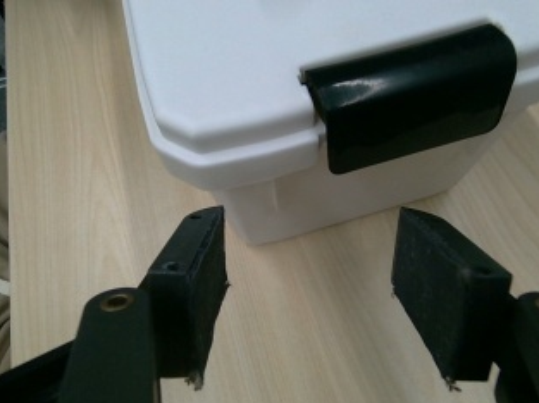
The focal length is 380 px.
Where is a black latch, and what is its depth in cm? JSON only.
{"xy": [408, 99], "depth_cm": 12.0}
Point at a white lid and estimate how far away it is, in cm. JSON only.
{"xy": [224, 52], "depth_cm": 13.1}
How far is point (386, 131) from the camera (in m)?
0.126
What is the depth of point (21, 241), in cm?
26.8
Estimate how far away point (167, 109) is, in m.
0.123
